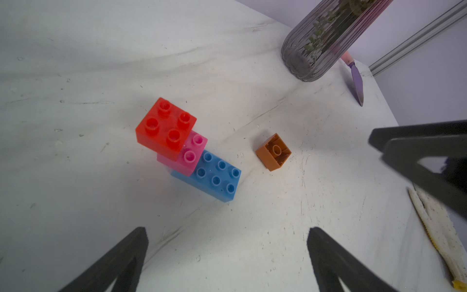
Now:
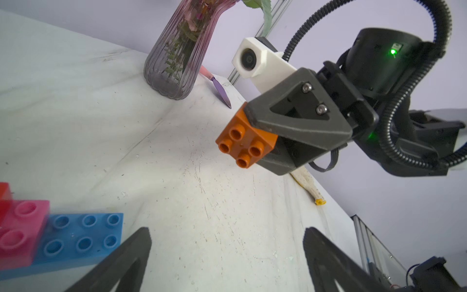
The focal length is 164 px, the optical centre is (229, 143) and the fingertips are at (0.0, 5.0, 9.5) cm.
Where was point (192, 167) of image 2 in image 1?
[300, 156]
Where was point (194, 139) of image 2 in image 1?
[310, 129]
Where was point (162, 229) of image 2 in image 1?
[261, 199]
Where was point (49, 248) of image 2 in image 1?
[199, 172]
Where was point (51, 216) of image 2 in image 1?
[204, 151]
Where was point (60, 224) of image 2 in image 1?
[206, 158]
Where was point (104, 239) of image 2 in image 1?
[227, 184]
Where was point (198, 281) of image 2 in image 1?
[277, 263]
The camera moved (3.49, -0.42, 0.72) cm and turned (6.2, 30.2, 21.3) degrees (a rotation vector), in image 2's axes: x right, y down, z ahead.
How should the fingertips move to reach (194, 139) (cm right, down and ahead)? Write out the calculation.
In image 1: (310, 129)
Lens distortion: small
Without the rotation = (310, 129) rotated by (-6.2, -30.2, -21.3) degrees = (213, 137)
Disparity in x = 213 - 194 = 19 px
Pixels from centre = 213 - 229 = -16 px
Depth = (focal length × move right - pixels from centre × move ahead) / disparity = (164 × 3.49 - (-16) × 0.72) / 19 = (572.36 - (-11.52)) / 19 = 583.88 / 19 = 30.7 cm
Right of the camera = (x - centre x) × depth / focal length = (194 - 229) × 30.7 / 164 = -6.6 cm
Down from the camera = (y - centre y) × depth / focal length = (139 - 143) × 30.7 / 164 = -0.7 cm
From the fingertips = (right, down, depth) - fingertips = (-6.6, -0.7, 30.7) - (0.0, 5.0, 9.5) = (-6.6, -5.7, 21.2) cm
Would closing now pinch that exact spot? no
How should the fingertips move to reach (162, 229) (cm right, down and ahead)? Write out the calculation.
In image 1: (261, 199)
Lens distortion: small
Without the rotation = (261, 199) rotated by (-6.2, -30.2, -21.3) degrees = (197, 220)
Disparity in x = 197 - 162 = 35 px
Pixels from centre = 197 - 229 = -32 px
Depth = (focal length × move right - pixels from centre × move ahead) / disparity = (164 × 3.49 - (-32) × 0.72) / 35 = (572.36 - (-23.04)) / 35 = 595.4 / 35 = 17.0 cm
Right of the camera ≈ -6.9 cm
Down from the camera ≈ 8.3 cm
From the fingertips = (right, down, depth) - fingertips = (-6.9, 8.3, 17.0) - (0.0, 5.0, 9.5) = (-6.9, 3.3, 7.5) cm
Would closing now pinch that exact spot? no
